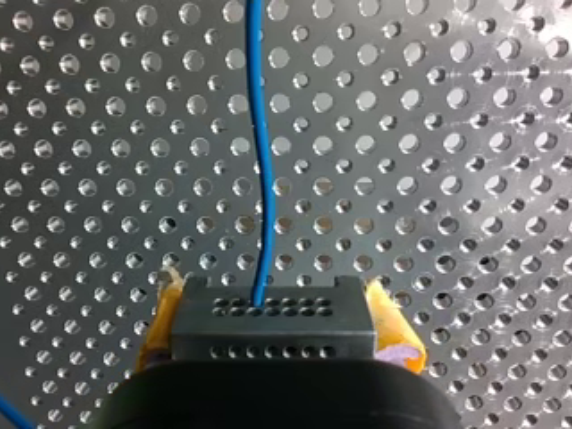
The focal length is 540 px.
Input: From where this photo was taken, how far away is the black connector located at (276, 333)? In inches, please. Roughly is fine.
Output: 4 in
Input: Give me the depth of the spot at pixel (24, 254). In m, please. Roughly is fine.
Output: 0.29 m
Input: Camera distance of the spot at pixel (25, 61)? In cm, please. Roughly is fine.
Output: 26 cm
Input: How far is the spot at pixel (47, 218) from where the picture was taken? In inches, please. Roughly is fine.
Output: 11 in
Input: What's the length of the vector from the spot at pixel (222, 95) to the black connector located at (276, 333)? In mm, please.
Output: 172 mm
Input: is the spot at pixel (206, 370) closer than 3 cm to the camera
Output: no
